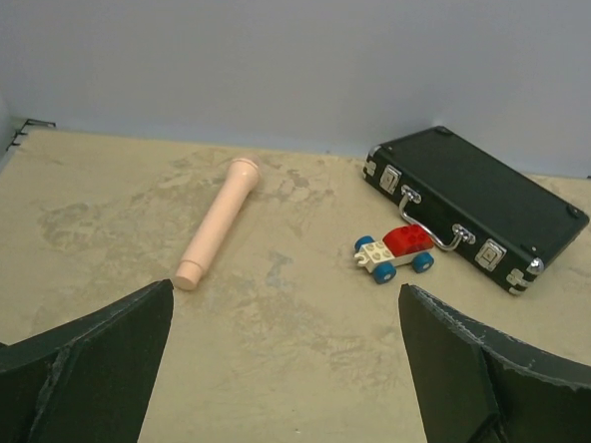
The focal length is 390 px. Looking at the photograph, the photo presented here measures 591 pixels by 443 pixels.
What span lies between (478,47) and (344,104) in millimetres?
233

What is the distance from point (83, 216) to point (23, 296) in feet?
0.40

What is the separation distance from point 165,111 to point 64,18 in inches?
6.75

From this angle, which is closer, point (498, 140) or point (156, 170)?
point (156, 170)

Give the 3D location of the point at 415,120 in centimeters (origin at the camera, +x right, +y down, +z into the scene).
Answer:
(21.8, -18.4, 70.2)

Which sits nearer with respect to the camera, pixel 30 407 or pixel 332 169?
pixel 30 407

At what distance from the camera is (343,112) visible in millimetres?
674

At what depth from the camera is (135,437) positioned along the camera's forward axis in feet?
0.38

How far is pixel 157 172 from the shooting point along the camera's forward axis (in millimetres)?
567

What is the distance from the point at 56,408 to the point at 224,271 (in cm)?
37.7

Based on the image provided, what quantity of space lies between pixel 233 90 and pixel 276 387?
1.494 ft

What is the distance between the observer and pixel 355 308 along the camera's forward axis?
1.467ft

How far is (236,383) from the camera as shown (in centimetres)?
35.9

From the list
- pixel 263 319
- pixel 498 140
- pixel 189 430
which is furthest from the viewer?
pixel 498 140

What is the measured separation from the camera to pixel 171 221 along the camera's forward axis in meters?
0.50

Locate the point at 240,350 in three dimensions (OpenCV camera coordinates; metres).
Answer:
(-0.055, 0.128, 0.384)

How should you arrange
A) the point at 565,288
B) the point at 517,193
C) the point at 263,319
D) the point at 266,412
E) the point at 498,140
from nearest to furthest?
the point at 266,412 < the point at 263,319 < the point at 565,288 < the point at 517,193 < the point at 498,140

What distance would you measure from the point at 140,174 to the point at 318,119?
30.7 cm

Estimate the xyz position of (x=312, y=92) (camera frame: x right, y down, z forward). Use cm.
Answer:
(2.9, -21.2, 64.1)

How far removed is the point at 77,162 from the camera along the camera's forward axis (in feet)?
1.80

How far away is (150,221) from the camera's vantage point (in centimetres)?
49.1

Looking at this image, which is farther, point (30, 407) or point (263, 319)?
point (263, 319)

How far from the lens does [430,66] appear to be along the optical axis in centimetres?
63.8
